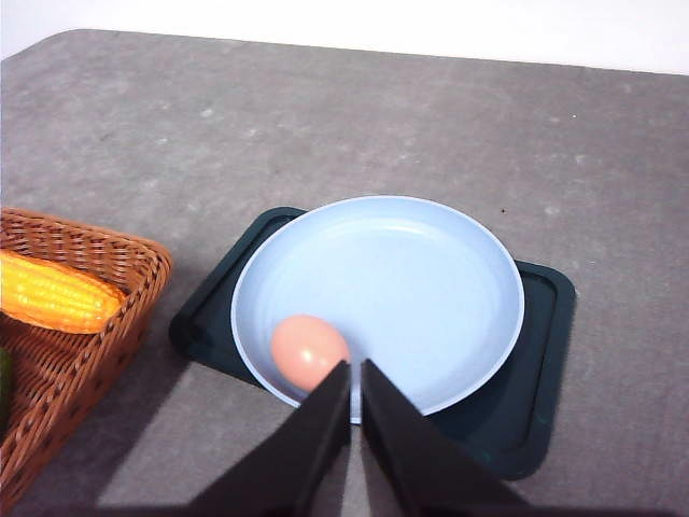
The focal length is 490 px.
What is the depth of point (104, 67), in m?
0.71
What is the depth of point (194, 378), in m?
0.33
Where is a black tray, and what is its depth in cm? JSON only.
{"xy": [501, 424], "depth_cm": 29.0}
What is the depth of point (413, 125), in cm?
53.5
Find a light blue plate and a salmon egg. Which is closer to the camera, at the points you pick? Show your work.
Light blue plate: pixel (415, 282), depth ~ 36.5 cm
Salmon egg: pixel (307, 347), depth ~ 29.4 cm
Comparison: 29.4 < 36.5
Closer: salmon egg
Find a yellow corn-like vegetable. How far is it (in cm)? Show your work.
Location: (48, 295)
Edge pixels: (48, 327), (64, 265)
Size in the image = sqrt((64 - 48)**2 + (327 - 265)**2) = 64 px
True size ~ 4.4 cm
Distance = focal length * true size / size in the image = 490 * 4.4 / 64 = 33.7 cm
